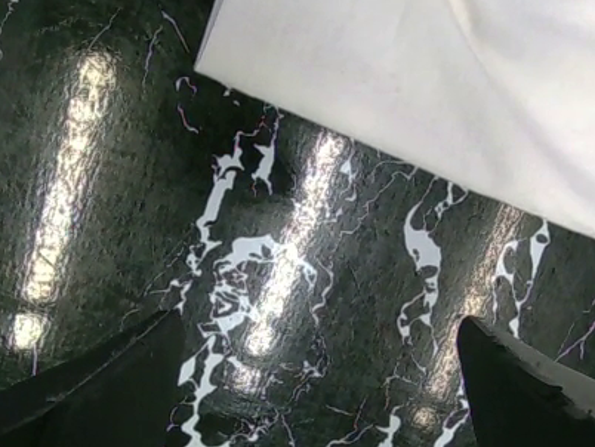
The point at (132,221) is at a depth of 9.9 inches.
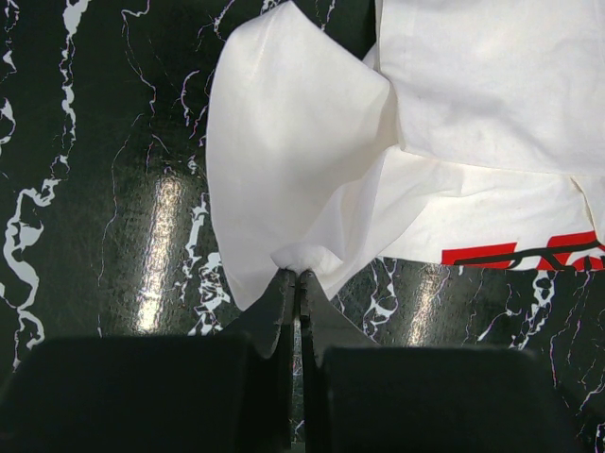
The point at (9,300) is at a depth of 10.4 inches.
